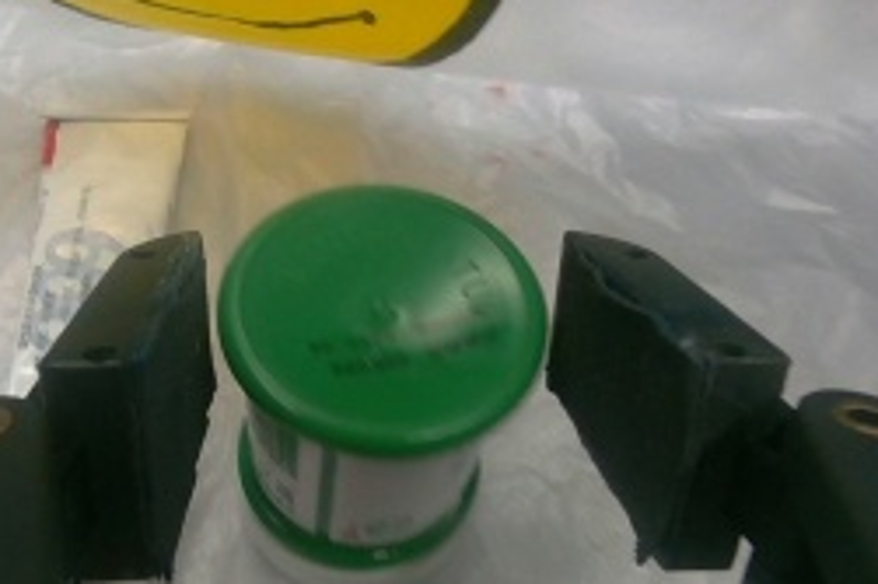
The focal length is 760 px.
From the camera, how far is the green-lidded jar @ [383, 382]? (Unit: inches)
Depth: 3in.

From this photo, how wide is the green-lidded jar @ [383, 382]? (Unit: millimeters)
The green-lidded jar @ [383, 382]: about 34mm.

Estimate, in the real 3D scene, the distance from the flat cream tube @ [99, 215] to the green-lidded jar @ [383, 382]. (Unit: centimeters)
approx 8cm

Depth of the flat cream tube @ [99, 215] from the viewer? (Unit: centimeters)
Around 14cm.

